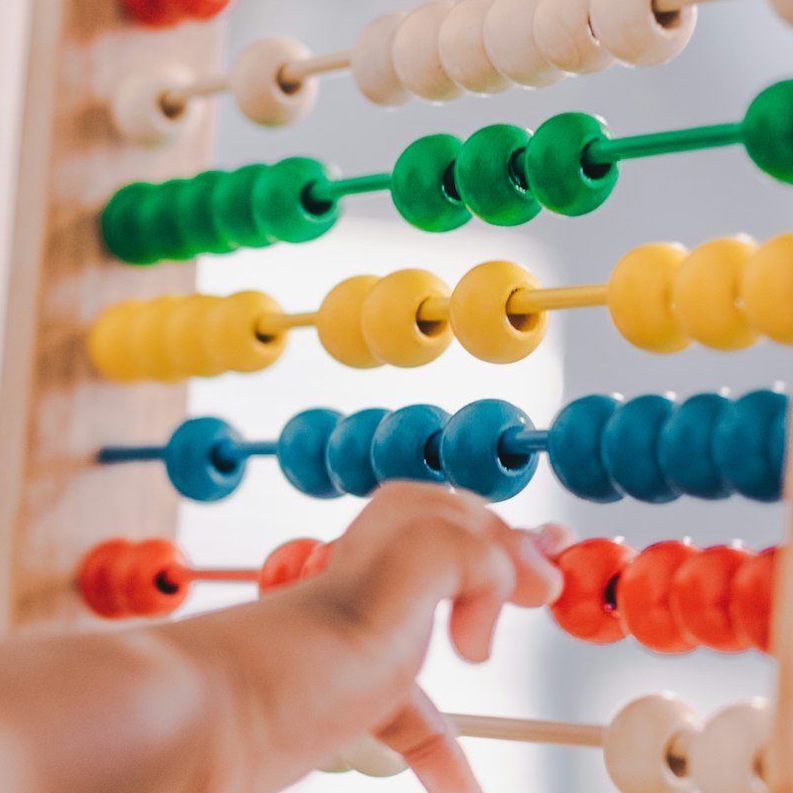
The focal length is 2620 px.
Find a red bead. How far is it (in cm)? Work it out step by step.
Position in the image: (655, 597)
Edges: (655, 544), (661, 654)
Span in pixels = √((661 - 655)² + (654 - 544)²) = 110 px
True span ≈ 2.0 cm
Distance = focal length · true span / span in pixels = 2620 · 2.0 / 110 = 47.6 cm
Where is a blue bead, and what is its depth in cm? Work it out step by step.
Position in the image: (583, 448)
Edges: (581, 396), (584, 499)
Span in pixels = √((584 - 581)² + (499 - 396)²) = 103 px
True span ≈ 1.9 cm
Distance = focal length · true span / span in pixels = 2620 · 1.9 / 103 = 48.3 cm
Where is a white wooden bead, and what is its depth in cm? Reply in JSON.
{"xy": [650, 749], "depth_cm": 48.0}
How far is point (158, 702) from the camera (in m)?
0.391
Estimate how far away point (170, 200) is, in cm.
59.5
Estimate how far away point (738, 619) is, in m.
0.463
